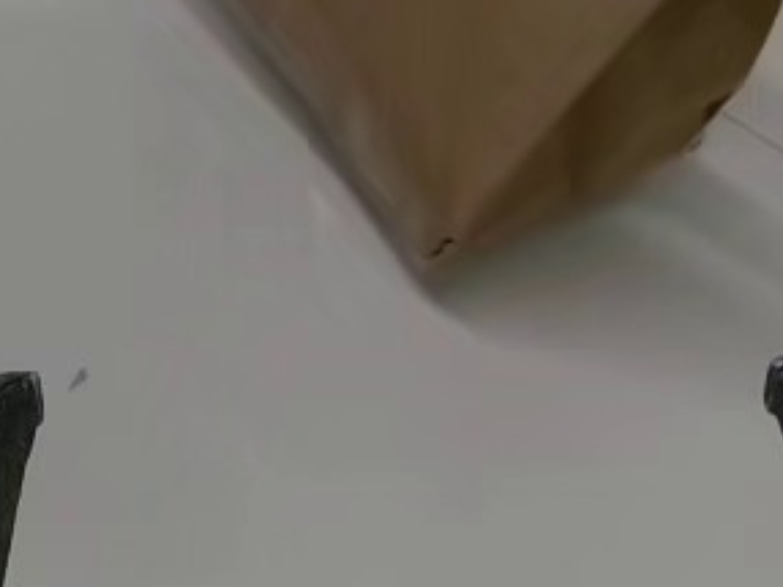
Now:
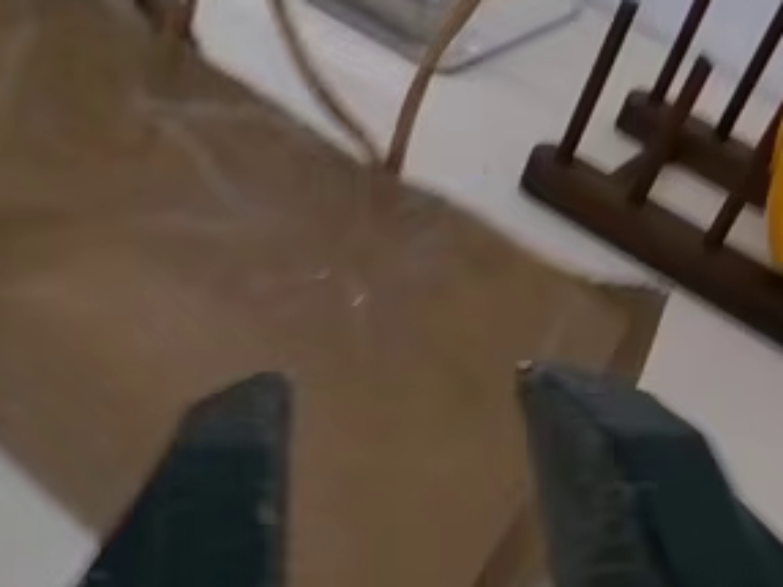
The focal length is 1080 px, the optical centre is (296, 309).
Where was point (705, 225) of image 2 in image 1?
out of view
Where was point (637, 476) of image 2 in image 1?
on the gripper
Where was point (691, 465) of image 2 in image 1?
on the gripper
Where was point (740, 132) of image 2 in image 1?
out of view
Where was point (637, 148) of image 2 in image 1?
out of view
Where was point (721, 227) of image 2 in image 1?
out of view
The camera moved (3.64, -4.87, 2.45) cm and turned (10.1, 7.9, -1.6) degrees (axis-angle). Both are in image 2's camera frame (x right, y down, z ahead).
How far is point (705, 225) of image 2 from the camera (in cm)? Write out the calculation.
Match in image 1: out of view, so can't triangulate
Depth by eye: about 48.2 cm
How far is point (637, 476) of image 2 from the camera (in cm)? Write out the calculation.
Match in image 1: it moves with the camera, so can't triangulate
Depth by eye: about 7.5 cm
